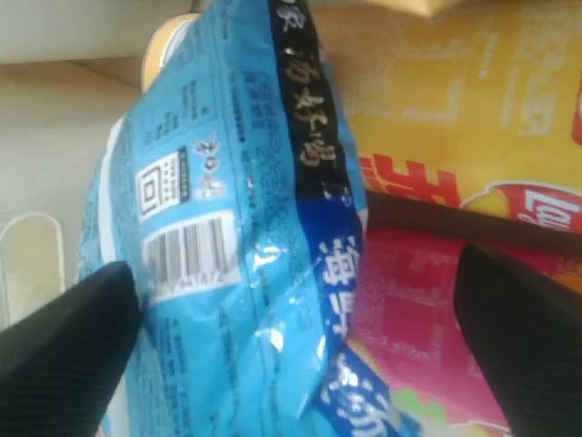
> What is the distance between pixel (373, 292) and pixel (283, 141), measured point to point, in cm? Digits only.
6.9
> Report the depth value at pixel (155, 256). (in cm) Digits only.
10.8
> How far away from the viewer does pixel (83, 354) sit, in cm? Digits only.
8.7
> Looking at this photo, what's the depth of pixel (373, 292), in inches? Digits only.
5.8
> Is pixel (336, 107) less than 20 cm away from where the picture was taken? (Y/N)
Y
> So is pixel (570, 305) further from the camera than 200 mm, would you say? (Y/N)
N
